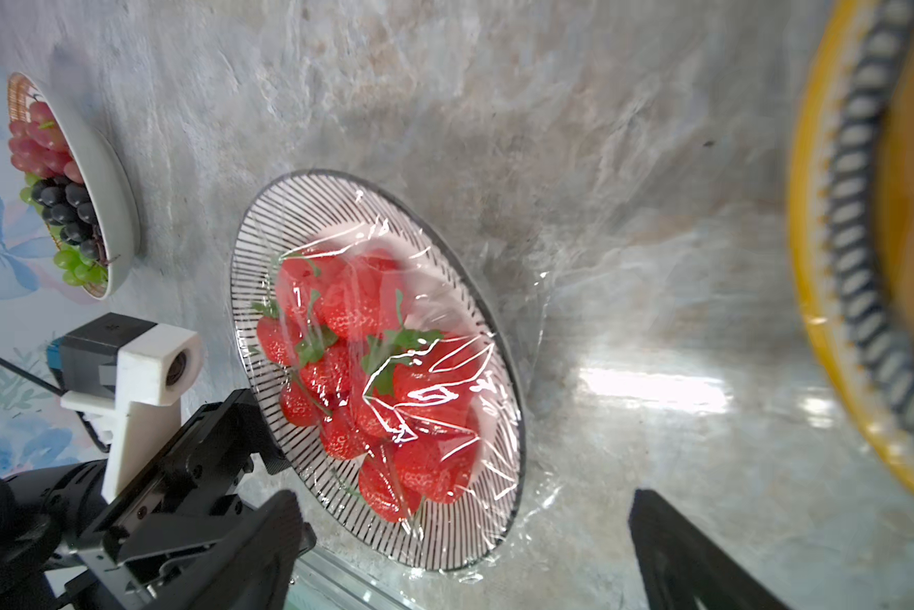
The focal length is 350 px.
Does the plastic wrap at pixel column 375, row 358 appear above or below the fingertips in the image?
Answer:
above
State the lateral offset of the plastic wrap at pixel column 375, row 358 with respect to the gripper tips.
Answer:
left by 1.9 inches
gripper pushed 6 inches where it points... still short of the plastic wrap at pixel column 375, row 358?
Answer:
nope
